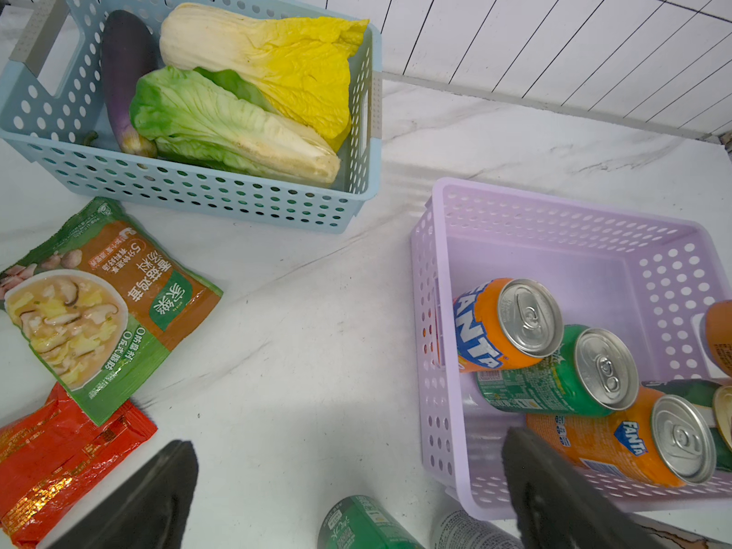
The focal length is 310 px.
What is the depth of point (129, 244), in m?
0.268
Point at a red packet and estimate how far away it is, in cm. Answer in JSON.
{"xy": [37, 464], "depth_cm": 21.0}
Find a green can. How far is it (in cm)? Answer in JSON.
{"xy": [586, 380], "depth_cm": 21.6}
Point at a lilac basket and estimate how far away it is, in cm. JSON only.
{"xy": [629, 269], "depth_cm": 39.8}
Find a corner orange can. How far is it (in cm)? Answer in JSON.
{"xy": [507, 313], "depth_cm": 21.8}
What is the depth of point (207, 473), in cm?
24.6
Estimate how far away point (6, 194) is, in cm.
27.5
